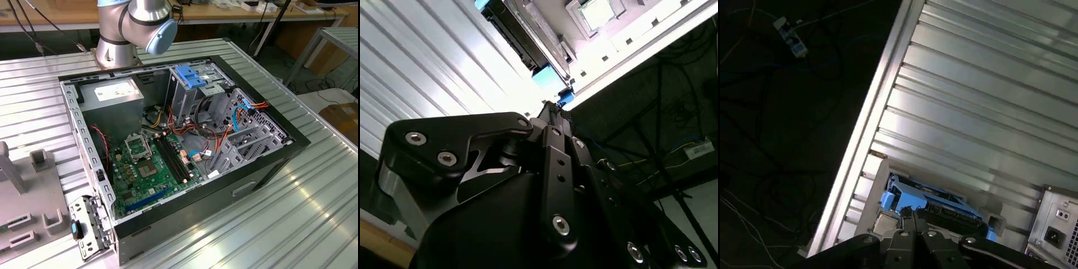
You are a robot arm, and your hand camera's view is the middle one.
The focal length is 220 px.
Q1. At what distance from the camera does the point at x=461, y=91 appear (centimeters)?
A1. 38.1 cm.

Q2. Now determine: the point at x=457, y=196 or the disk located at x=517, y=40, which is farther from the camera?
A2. The disk located at x=517, y=40.

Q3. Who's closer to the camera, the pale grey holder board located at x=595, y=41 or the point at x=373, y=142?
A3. The pale grey holder board located at x=595, y=41.

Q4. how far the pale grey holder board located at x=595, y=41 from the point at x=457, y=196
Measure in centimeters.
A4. 30.4 cm.

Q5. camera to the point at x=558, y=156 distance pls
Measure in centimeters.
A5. 9.7 cm.

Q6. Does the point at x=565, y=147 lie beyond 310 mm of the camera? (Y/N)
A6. N.

